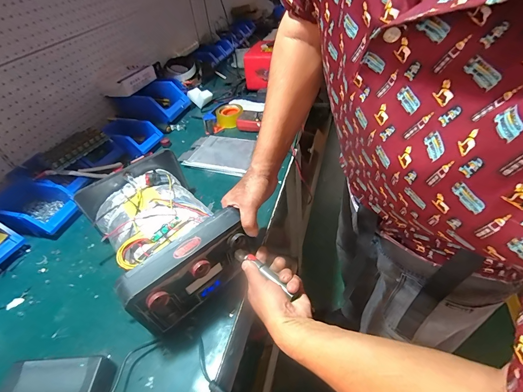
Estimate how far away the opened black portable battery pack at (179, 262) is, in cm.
54.1
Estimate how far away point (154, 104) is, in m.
1.016
